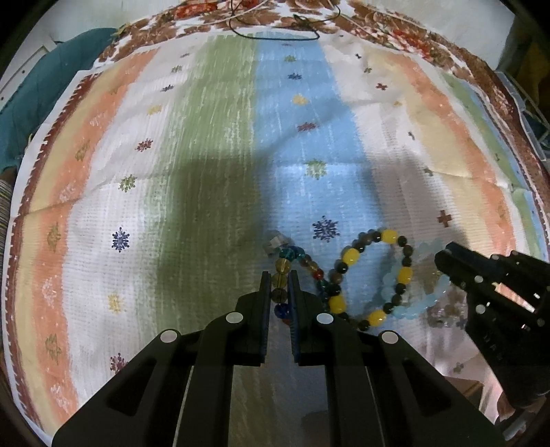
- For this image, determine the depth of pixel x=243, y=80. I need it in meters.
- 0.237 m
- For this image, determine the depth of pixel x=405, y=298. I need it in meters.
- 0.153 m
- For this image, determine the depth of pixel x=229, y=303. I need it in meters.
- 0.147 m
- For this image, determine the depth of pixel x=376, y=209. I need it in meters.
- 0.180 m
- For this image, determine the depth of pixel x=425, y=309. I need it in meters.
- 0.149 m
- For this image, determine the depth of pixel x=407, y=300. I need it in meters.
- 0.153 m
